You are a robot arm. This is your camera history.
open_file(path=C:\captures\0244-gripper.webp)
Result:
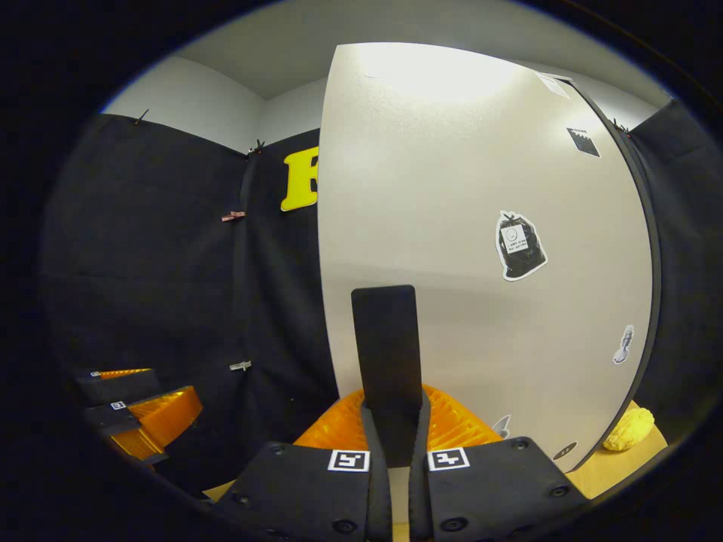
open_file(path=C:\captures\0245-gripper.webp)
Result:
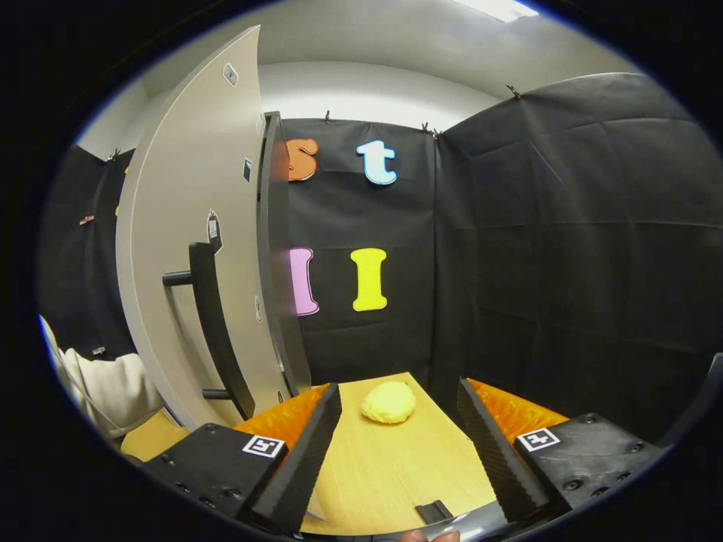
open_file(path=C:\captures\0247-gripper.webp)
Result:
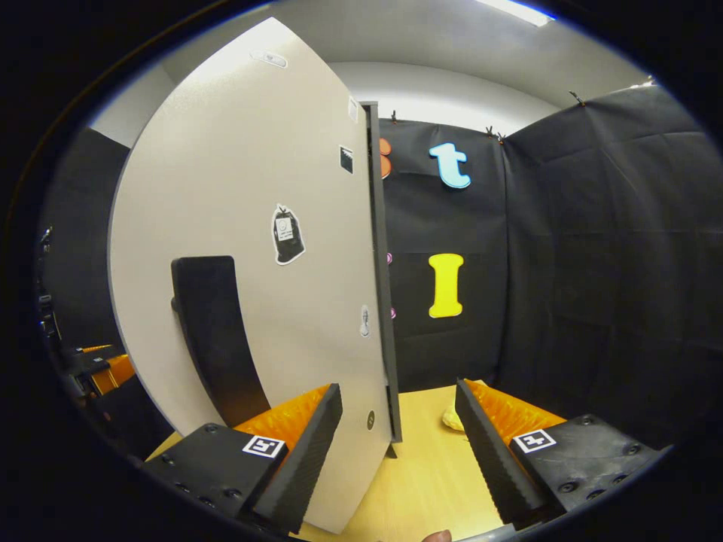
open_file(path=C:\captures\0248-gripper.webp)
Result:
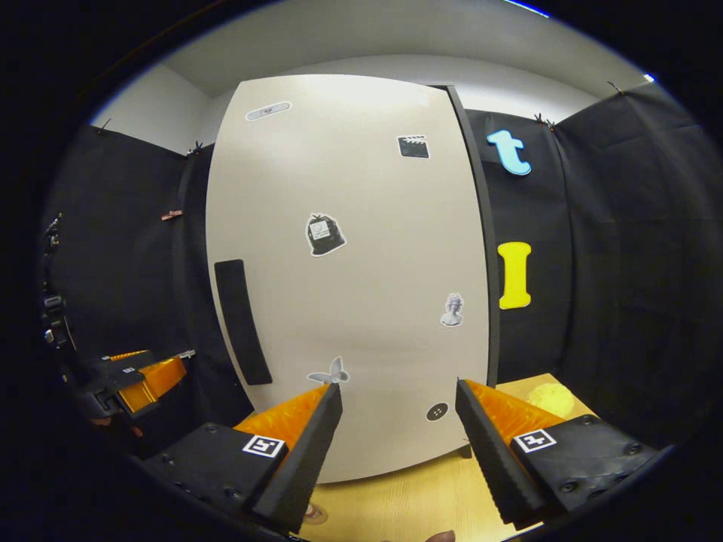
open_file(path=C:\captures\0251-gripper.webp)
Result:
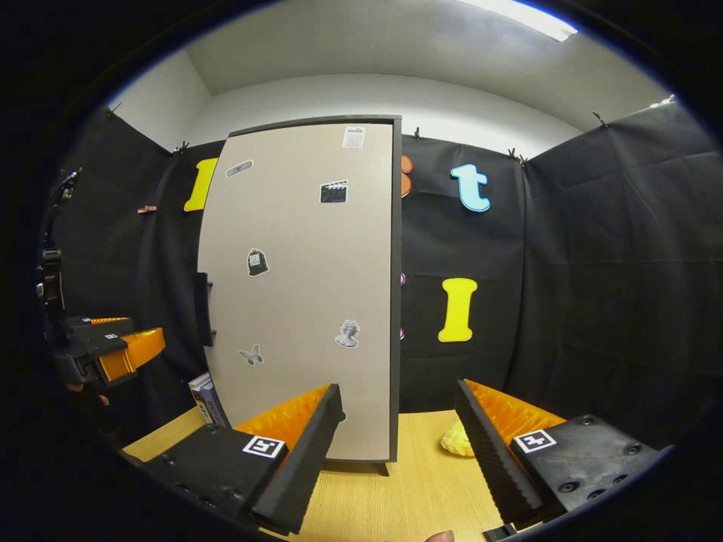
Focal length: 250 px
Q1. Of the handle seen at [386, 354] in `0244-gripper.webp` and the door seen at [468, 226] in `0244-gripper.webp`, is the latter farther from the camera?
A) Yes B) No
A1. A) Yes

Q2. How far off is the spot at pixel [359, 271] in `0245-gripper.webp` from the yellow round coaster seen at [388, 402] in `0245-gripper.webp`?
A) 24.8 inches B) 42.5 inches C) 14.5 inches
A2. A) 24.8 inches

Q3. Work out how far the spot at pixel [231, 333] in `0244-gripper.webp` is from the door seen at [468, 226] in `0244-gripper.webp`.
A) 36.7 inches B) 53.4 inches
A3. A) 36.7 inches

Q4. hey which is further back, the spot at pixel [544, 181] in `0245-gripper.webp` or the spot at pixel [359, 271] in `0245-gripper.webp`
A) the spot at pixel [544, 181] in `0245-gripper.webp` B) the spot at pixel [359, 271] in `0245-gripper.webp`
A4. B) the spot at pixel [359, 271] in `0245-gripper.webp`

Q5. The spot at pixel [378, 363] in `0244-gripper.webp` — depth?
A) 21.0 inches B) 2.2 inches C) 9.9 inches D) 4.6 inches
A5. D) 4.6 inches

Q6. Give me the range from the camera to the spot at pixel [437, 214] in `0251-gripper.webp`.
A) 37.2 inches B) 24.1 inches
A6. A) 37.2 inches

